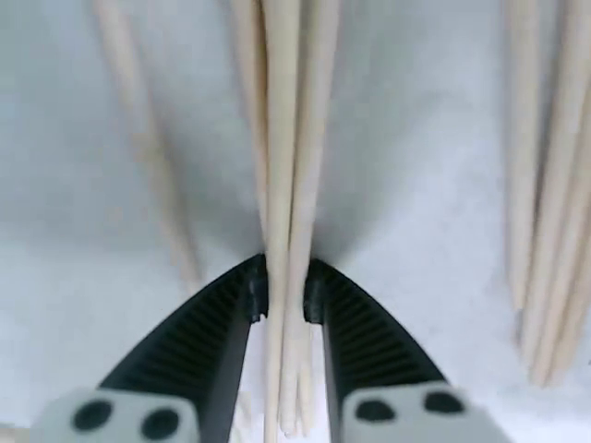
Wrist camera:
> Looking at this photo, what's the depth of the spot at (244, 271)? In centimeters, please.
11.7
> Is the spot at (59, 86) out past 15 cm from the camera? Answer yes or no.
No
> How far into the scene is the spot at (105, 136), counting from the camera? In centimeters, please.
10.3
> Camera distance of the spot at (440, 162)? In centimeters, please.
10.5
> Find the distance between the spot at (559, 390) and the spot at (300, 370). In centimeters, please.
9.6
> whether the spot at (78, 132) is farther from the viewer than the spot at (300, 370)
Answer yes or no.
No
